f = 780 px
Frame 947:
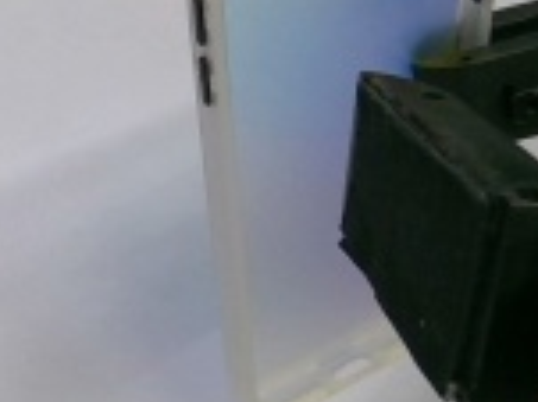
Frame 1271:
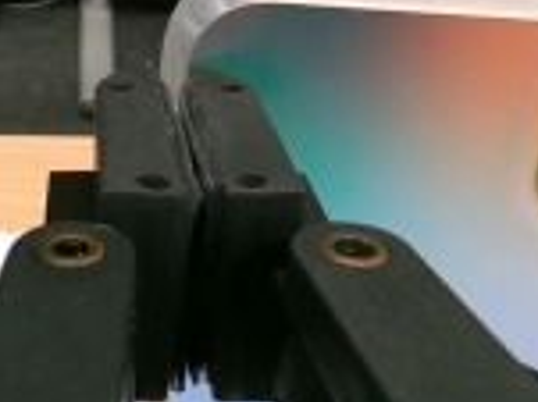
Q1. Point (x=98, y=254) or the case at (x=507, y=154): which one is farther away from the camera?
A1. The case at (x=507, y=154).

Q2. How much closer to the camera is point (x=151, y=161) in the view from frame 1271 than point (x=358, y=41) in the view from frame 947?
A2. 9.1 centimetres.

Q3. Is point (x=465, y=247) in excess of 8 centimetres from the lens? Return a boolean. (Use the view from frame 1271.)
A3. True

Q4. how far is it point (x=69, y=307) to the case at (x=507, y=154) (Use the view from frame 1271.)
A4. 10.1 centimetres.

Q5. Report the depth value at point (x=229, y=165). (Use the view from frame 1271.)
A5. 8.7 centimetres.

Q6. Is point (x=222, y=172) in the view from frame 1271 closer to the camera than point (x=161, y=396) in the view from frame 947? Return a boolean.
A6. True

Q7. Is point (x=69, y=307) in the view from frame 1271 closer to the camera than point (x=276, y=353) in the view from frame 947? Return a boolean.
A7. True

